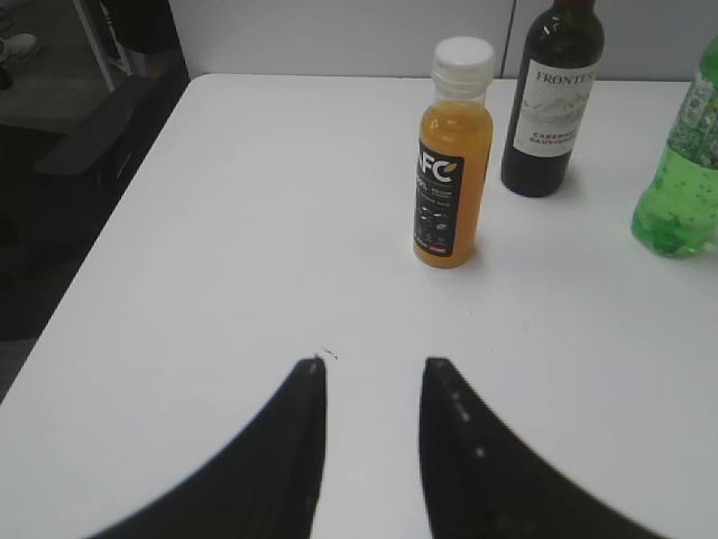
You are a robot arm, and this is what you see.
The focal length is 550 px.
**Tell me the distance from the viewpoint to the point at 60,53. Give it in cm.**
~228.3 cm

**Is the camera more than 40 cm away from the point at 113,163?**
yes

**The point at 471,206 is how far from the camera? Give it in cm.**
~42.3 cm

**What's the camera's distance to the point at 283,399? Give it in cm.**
~9.7 cm

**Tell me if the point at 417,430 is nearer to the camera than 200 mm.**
no

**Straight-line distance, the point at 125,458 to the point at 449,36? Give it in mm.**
~555 mm

